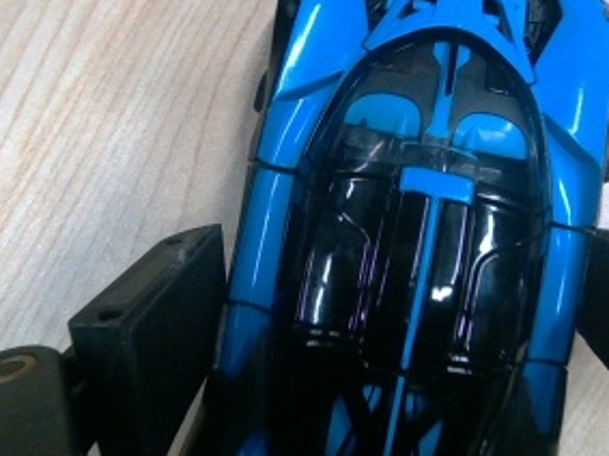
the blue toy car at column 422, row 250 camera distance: 0.064 m
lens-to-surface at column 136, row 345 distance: 0.063 m
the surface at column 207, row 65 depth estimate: 0.114 m
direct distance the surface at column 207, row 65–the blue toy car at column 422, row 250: 0.075 m
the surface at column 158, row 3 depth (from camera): 0.116 m
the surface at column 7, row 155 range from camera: 0.116 m
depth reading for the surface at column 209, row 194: 0.111 m
